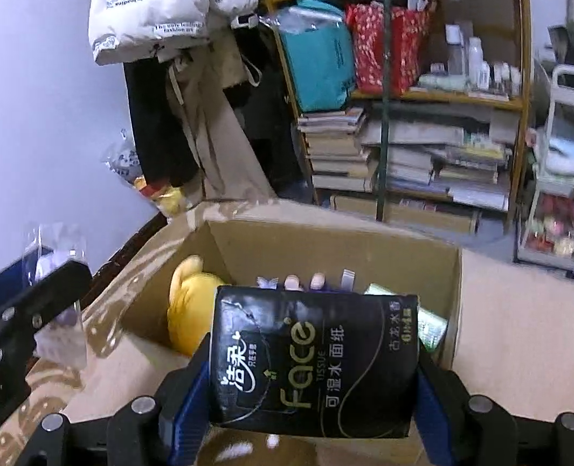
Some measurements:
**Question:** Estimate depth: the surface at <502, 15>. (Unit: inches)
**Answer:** Somewhere near 26.9 inches.

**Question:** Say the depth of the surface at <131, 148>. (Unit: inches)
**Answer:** It's about 41.5 inches away.

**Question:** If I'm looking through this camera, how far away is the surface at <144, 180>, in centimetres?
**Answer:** It's about 107.3 centimetres away.

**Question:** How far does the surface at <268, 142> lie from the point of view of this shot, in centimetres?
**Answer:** Maybe 119.7 centimetres.

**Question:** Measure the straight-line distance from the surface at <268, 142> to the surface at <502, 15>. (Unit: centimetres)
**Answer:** That's roughly 93.0 centimetres.

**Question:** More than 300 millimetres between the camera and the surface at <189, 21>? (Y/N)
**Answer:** Y

